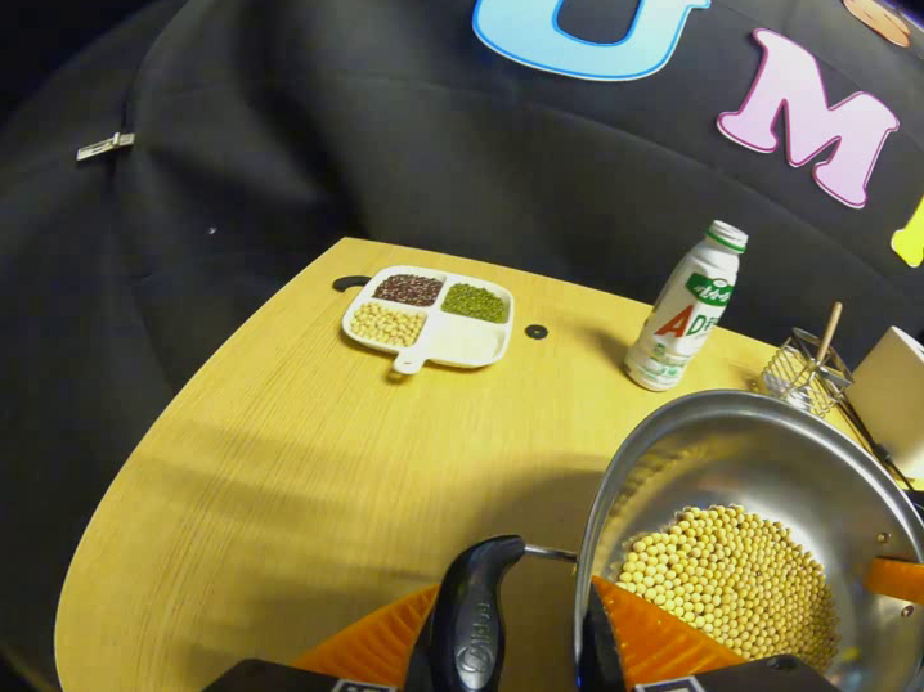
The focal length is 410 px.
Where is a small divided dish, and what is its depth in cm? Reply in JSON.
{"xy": [463, 341], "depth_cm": 37.2}
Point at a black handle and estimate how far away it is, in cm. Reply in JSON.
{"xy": [469, 630], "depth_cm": 9.5}
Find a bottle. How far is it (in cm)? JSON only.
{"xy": [698, 287], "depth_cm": 33.2}
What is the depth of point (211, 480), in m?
0.217
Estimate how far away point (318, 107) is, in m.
0.374
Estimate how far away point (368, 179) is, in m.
0.473
